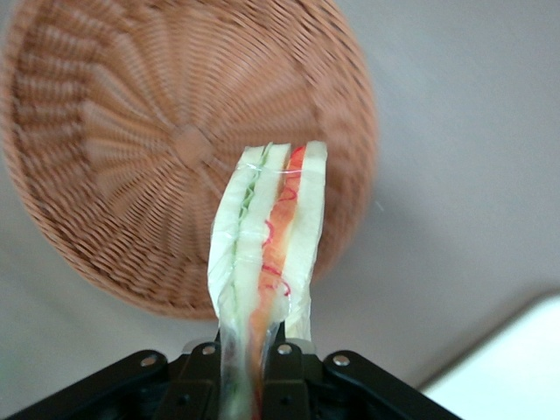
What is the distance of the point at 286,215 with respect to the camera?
15.8 cm

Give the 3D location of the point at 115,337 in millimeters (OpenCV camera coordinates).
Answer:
(-189, 139, 383)

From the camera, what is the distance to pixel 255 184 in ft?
0.56

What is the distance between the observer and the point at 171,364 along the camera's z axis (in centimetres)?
11.6

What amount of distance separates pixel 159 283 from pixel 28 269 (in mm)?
185

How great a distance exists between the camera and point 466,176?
0.27 meters

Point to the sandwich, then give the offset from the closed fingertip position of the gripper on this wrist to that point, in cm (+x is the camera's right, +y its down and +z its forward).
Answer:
[267,246], offset (0.6, -3.9, -1.5)

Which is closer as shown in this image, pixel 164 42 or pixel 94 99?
pixel 164 42

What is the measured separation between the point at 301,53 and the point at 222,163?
0.353ft

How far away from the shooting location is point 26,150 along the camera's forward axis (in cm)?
27.8

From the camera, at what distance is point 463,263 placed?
29.4 cm

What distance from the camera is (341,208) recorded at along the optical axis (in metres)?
0.25

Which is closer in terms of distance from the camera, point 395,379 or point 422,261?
point 395,379

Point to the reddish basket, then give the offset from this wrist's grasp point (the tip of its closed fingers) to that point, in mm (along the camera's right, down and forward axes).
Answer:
(106, 157), offset (-148, -104, 143)

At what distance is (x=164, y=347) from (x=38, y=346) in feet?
0.55

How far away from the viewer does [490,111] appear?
25.8 cm

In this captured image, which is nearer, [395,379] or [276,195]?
[395,379]

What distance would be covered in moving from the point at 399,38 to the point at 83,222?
1.007 feet

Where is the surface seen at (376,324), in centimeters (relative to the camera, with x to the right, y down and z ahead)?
(9.0, 10.5, 32.4)
